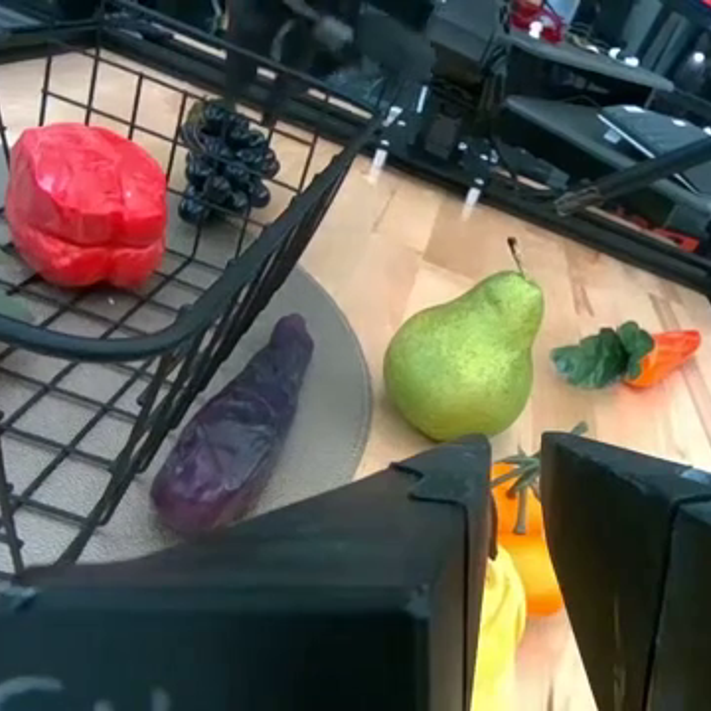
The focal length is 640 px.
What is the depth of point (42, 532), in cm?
22.9
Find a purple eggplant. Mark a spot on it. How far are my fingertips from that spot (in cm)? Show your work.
Where the fingertips would meet: pixel (511, 474), depth ≈ 11.0 cm
Purple eggplant: pixel (220, 463), depth ≈ 23.2 cm
Ahead = object depth - fingertip depth = 23.2 - 11.0 = 12.2 cm
Right of the fingertips ≈ -9.4 cm
Down from the fingertips ≈ 1.8 cm
Straight-line distance = √(ahead² + right² + down²) = √(12.2² + (-9.4)² + 1.8²) = 15.5 cm
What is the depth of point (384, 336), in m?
0.413
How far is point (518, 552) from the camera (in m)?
0.272
